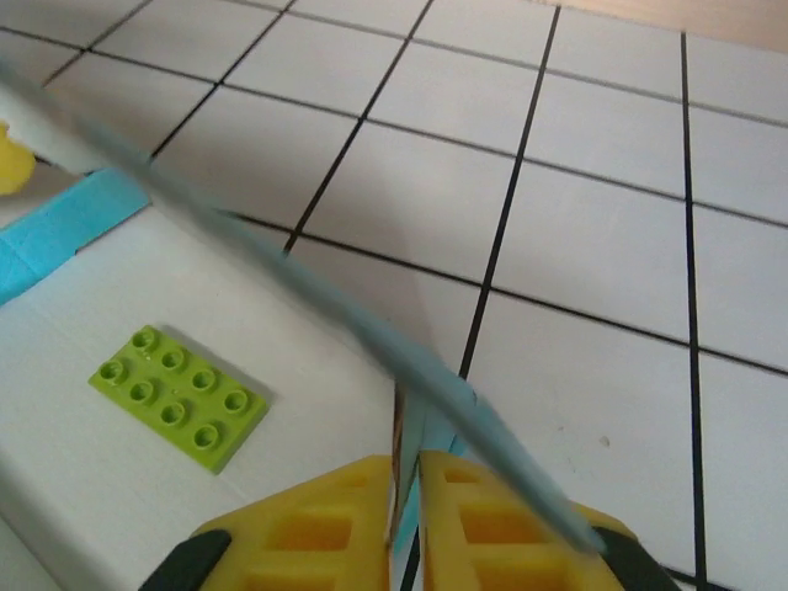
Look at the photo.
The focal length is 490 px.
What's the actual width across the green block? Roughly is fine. Around 31 millimeters.
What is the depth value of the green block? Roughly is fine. Around 187 millimeters.
